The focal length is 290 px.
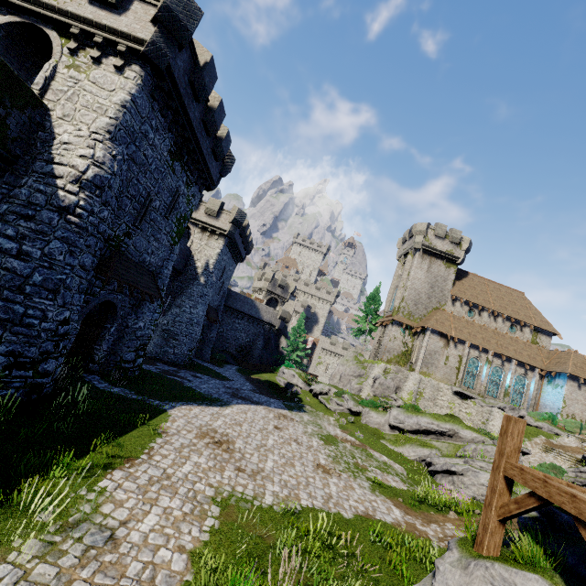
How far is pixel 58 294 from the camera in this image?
10461 millimetres

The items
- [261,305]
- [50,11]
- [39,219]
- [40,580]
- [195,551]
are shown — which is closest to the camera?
[40,580]

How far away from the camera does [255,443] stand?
13.6 meters

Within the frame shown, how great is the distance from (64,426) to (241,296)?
37764 mm

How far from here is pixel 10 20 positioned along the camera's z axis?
39.1ft

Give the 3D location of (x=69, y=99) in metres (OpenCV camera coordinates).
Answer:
(-8.83, -7.64, 11.55)

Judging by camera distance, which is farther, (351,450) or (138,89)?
(351,450)

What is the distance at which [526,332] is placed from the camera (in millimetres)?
39281

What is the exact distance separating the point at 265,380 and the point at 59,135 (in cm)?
3065

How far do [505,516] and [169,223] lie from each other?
64.4ft

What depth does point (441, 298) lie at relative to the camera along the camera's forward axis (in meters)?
39.6

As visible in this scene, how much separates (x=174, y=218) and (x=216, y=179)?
16.7ft

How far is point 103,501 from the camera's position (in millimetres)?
6680

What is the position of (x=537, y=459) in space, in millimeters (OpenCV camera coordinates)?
(21147, 14348, 25297)

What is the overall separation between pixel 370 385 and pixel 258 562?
1241 inches

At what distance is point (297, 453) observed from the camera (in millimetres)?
14469

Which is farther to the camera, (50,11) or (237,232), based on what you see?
(237,232)

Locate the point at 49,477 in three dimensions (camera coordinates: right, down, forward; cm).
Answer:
(-557, 423, 672)

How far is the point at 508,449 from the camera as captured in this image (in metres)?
7.04

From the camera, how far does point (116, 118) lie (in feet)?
38.2

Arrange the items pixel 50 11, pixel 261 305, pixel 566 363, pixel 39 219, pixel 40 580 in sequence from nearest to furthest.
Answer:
pixel 40 580 < pixel 39 219 < pixel 50 11 < pixel 566 363 < pixel 261 305

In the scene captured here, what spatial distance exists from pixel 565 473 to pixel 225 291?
3724cm

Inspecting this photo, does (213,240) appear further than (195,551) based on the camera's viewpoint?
Yes
